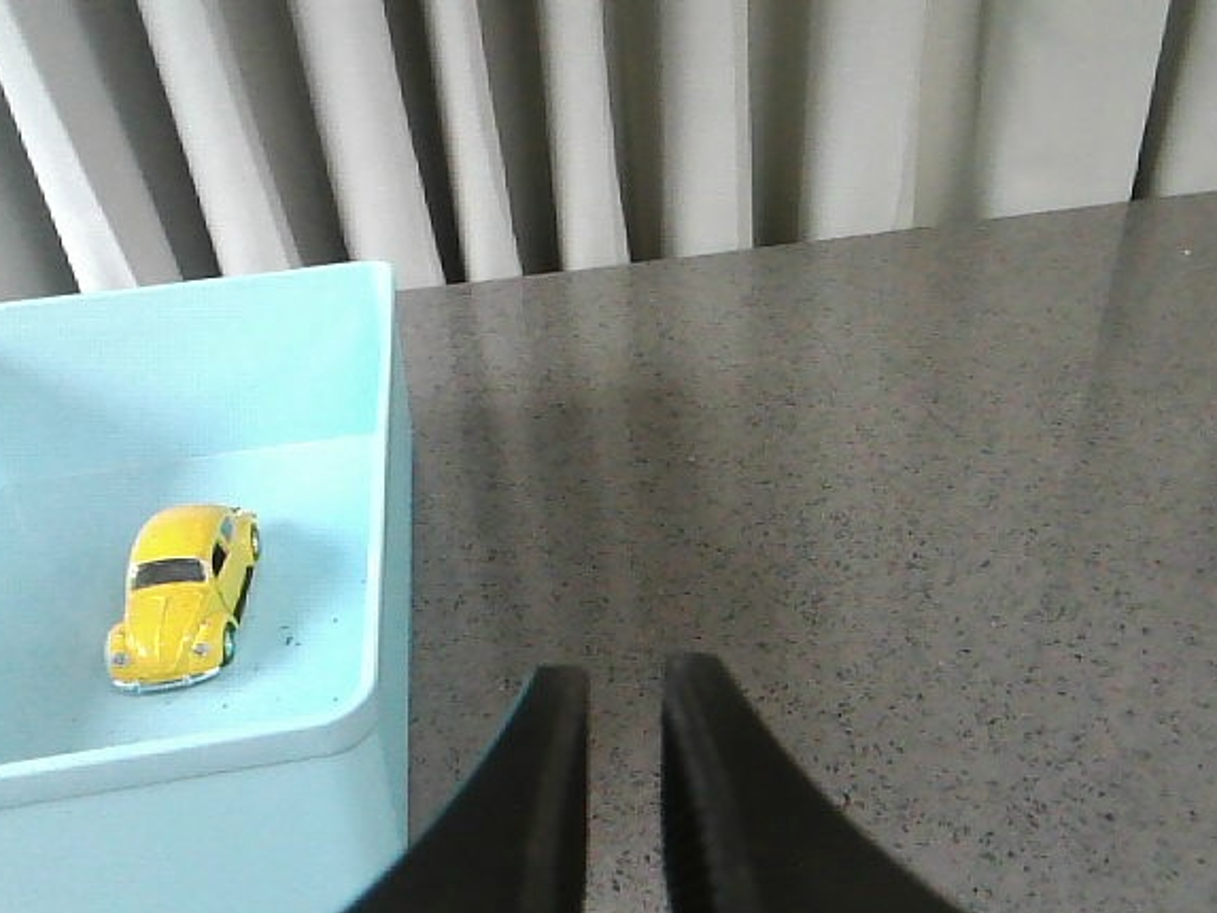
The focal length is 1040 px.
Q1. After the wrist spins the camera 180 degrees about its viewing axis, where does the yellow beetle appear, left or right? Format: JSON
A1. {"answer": "right"}

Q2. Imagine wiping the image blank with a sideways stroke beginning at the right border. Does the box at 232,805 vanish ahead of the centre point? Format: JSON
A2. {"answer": "no"}

